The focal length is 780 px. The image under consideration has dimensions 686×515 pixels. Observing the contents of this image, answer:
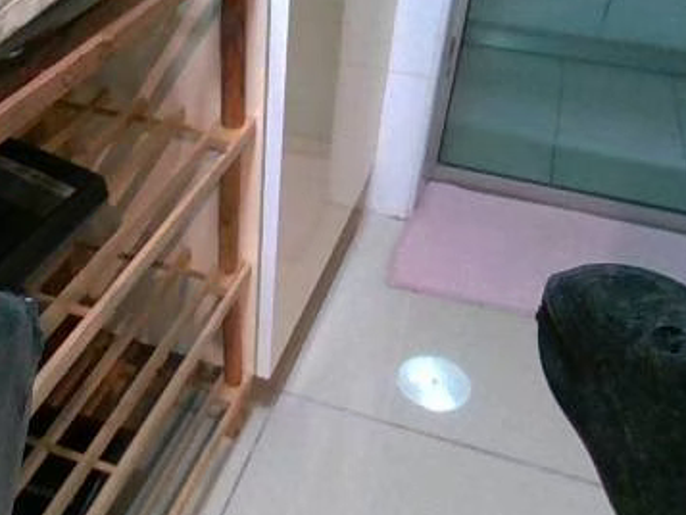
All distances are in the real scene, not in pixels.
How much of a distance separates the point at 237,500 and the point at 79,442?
25.4 cm

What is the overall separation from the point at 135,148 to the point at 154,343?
7.78 inches

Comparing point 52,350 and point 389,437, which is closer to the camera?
point 52,350

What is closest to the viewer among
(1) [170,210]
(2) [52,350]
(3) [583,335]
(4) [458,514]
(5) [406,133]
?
(3) [583,335]

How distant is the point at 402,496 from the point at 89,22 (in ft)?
2.194

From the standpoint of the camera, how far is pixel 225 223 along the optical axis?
2.633 feet

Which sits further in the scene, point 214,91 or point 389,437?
point 389,437

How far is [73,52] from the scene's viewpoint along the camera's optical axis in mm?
417

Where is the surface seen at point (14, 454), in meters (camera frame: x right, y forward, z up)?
(-0.039, 0.088, -0.023)

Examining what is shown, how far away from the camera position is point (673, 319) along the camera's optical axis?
0.082 metres

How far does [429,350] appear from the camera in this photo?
1084 mm

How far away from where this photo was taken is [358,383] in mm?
1029

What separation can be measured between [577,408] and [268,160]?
2.271 feet

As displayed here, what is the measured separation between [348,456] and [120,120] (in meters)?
0.482

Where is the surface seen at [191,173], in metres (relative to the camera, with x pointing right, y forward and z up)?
(-0.139, 0.693, 0.076)

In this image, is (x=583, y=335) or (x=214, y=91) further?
(x=214, y=91)

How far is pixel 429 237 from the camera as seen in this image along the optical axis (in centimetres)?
126.8

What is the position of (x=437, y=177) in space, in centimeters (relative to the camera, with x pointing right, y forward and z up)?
(16.0, 139.6, 14.2)

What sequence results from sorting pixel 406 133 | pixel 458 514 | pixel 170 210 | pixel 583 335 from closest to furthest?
pixel 583 335
pixel 170 210
pixel 458 514
pixel 406 133

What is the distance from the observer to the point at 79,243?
57.6 centimetres

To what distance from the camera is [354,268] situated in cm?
119.5

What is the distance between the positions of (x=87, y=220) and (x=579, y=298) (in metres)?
0.531

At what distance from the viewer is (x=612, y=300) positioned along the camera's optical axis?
0.292ft
